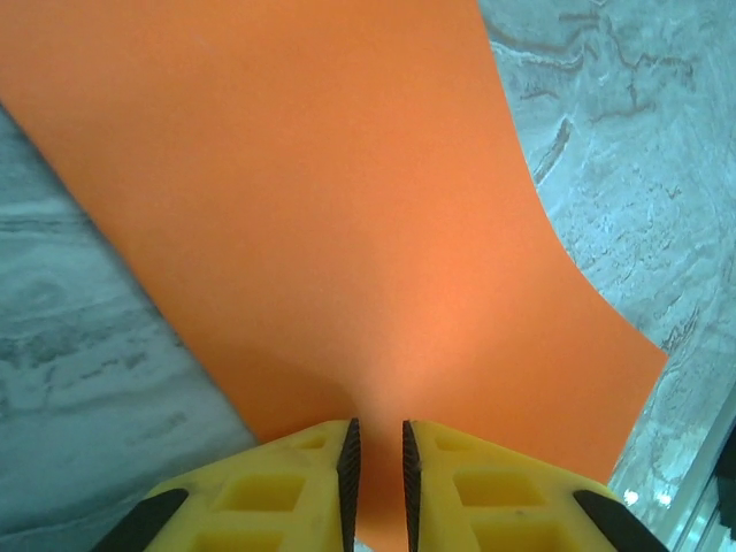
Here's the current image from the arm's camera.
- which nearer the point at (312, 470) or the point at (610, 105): The point at (312, 470).
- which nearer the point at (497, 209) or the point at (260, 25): The point at (260, 25).
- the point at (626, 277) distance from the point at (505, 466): 12.5 centimeters.
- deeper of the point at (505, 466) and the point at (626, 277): The point at (626, 277).
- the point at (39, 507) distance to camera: 6.3 centimeters.
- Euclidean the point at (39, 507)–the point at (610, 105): 17.3 centimeters.
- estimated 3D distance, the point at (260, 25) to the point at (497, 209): 7.2 centimeters.
